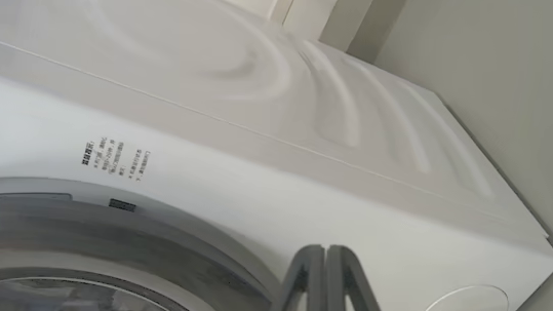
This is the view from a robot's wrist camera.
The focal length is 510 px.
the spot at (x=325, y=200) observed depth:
42.0 centimeters
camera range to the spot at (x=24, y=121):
36.3 centimeters
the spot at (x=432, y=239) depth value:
45.6 centimeters
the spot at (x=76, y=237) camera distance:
36.5 centimeters
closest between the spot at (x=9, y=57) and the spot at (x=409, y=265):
the spot at (x=9, y=57)
